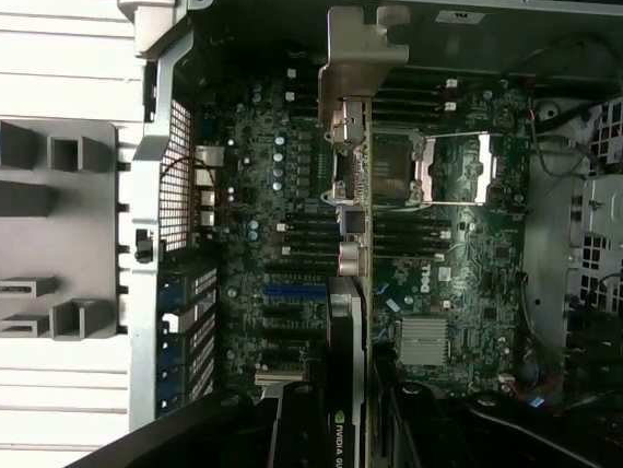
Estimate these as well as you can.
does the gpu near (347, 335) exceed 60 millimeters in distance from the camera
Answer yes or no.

Yes.

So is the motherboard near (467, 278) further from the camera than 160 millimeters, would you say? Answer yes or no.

Yes.

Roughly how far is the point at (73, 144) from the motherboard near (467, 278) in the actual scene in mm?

~382 millimeters

